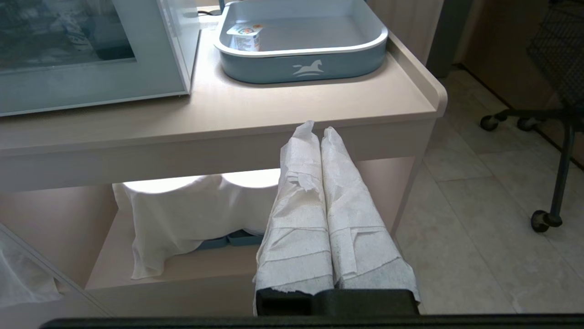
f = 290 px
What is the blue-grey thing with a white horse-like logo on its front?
A shallow tray
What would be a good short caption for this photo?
Wrapped gripper fingers facing a pale table
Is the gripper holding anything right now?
No, its two white-wrapped fingers are together with nothing visible held between them.
The spot at pixel <428, 272> or the point at pixel <246, 37>: which one is nearer the camera?
For the spot at pixel <428, 272> versus the point at pixel <246, 37>, closer to the camera is the point at pixel <246, 37>.
farther from camera: the spot at pixel <462, 76> or the spot at pixel <253, 174>?
Between the spot at pixel <253, 174> and the spot at pixel <462, 76>, the one that lies farther from the camera is the spot at pixel <462, 76>.
